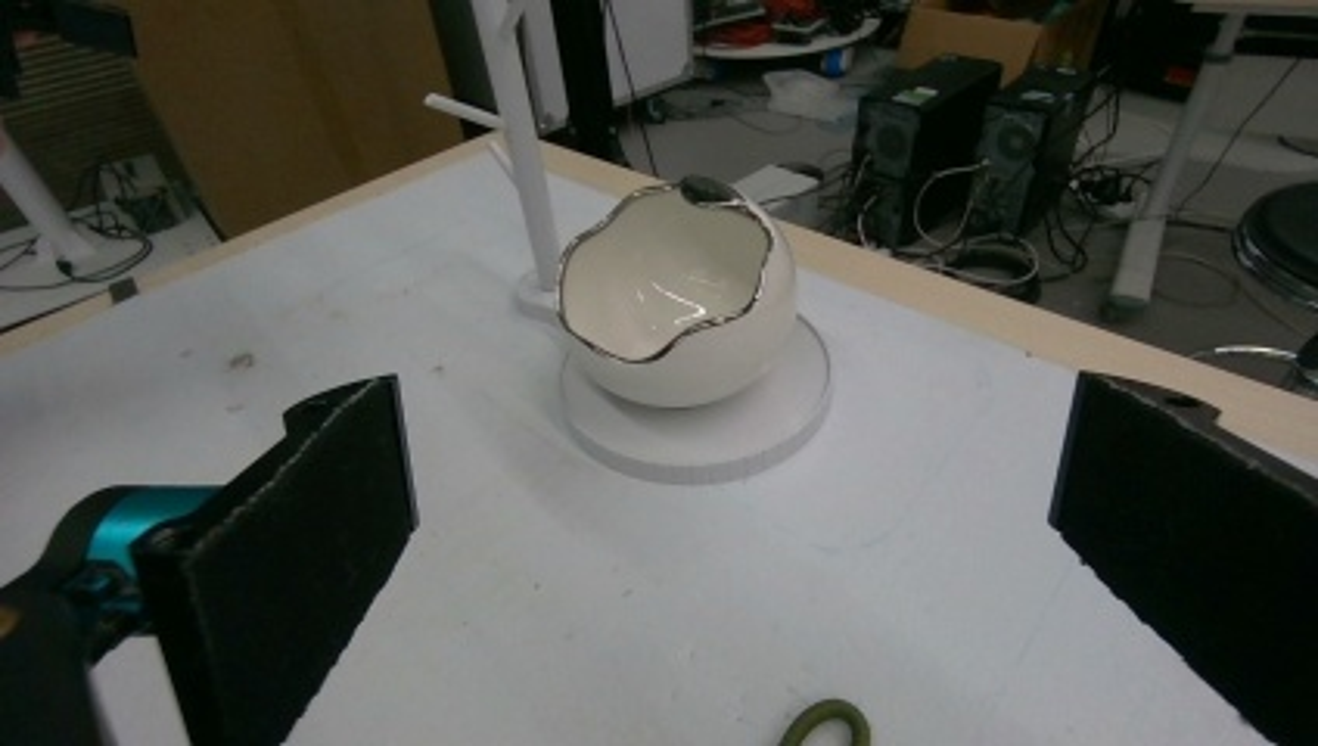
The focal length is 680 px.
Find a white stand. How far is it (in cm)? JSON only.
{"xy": [710, 442], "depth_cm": 36.7}
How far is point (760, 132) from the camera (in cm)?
238.7
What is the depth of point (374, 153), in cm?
200.9
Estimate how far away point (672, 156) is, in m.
2.28
